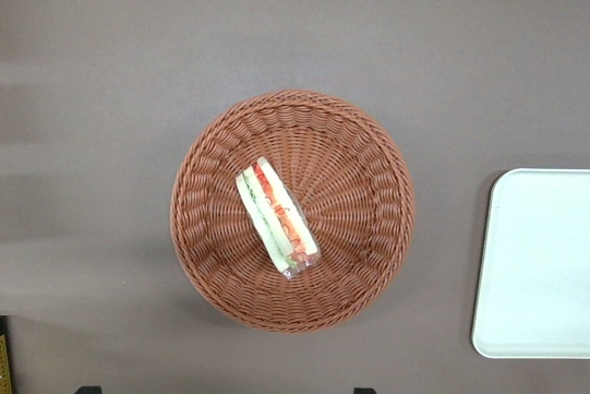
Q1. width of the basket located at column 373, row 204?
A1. 292 mm

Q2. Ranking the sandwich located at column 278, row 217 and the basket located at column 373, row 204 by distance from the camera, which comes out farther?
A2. the basket

